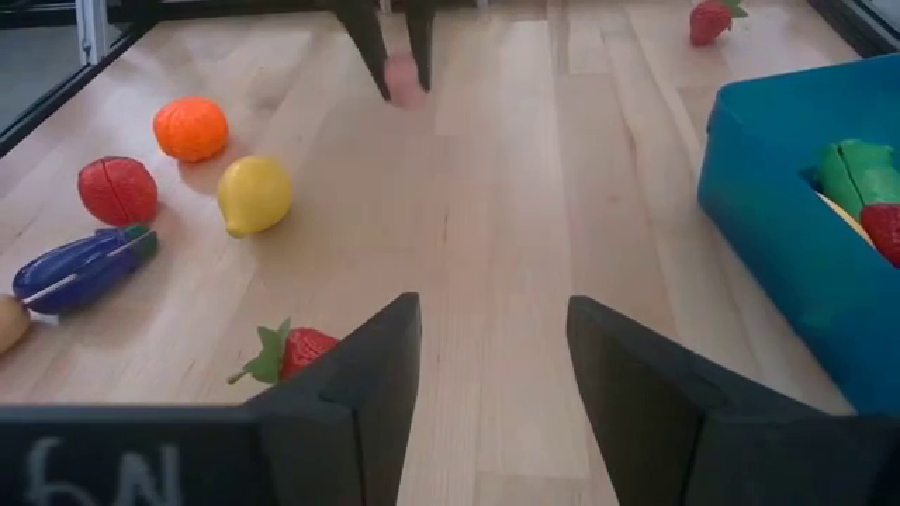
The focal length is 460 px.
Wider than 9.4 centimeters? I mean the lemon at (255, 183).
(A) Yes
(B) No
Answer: (B)
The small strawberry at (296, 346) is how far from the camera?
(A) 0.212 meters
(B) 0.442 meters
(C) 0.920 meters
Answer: (A)
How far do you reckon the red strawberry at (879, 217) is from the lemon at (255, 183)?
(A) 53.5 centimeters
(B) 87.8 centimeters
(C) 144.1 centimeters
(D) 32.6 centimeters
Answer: (D)
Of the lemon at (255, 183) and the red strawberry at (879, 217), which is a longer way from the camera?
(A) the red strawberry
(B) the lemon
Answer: (B)
